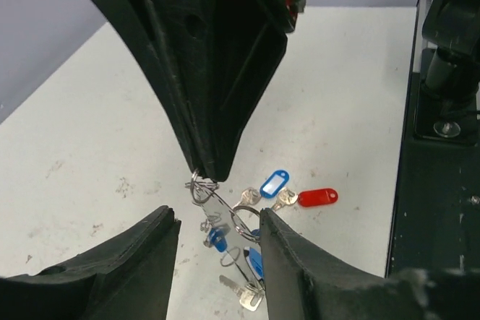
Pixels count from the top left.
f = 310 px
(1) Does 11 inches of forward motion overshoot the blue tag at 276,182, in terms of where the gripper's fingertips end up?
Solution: Yes
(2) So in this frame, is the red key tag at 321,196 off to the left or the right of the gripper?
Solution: Right
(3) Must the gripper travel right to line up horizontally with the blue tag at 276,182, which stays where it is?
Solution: Yes
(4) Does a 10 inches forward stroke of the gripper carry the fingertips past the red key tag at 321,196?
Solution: Yes
